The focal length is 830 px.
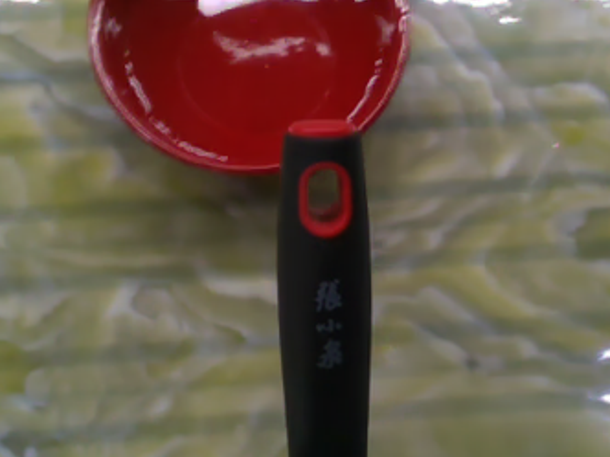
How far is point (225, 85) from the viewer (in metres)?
0.47

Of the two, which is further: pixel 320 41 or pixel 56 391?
pixel 320 41

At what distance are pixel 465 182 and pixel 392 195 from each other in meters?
0.04

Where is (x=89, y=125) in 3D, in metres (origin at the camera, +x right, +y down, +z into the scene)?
(-0.119, -0.057, 0.469)

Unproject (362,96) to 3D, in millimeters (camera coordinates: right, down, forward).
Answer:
(31, -70, 441)

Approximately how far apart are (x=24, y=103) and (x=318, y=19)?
0.559 feet

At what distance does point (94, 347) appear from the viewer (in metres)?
0.44

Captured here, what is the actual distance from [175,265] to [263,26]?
0.471 ft

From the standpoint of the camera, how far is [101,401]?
0.43 metres

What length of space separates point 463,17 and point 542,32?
0.05 metres

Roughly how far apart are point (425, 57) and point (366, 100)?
67mm

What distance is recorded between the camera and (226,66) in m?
0.47

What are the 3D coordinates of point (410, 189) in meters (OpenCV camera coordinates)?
(0.059, -0.021, 0.459)

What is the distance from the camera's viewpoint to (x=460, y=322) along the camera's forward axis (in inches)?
17.28

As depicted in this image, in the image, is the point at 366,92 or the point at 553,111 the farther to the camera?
the point at 553,111

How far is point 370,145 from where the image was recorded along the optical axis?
465 millimetres

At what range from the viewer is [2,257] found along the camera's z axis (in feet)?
1.48

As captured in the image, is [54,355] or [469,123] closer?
[54,355]

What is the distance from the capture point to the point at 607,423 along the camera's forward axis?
1.391ft

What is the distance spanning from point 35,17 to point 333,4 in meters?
0.17

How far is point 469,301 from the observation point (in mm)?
442
